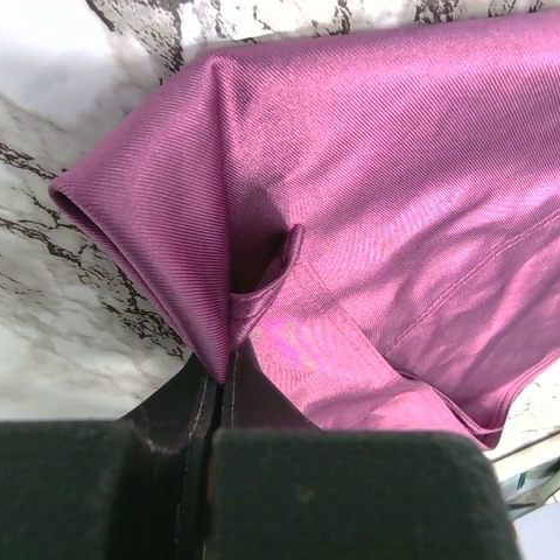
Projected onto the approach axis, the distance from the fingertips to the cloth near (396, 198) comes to 2.4 cm.
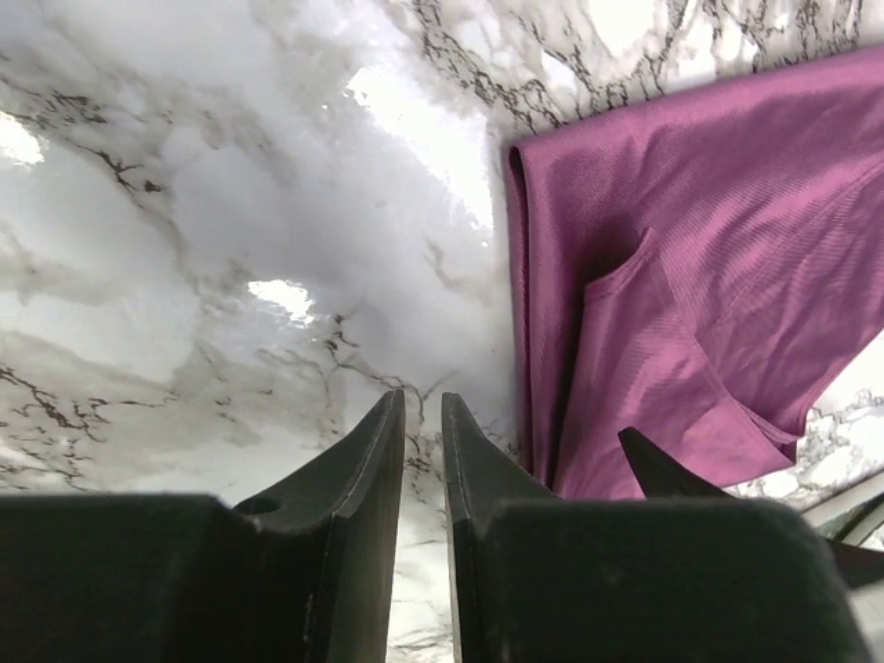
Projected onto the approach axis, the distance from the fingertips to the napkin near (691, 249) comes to 9.6 cm.
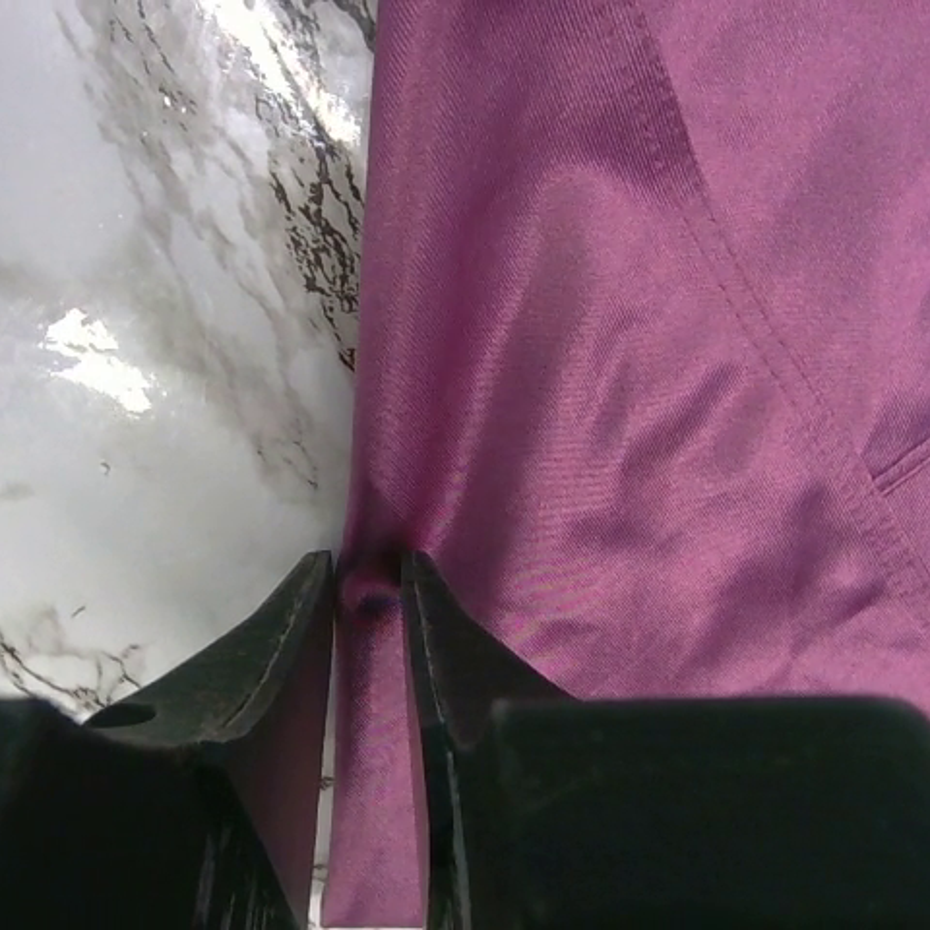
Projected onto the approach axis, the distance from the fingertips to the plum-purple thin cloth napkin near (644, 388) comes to 2.3 cm.
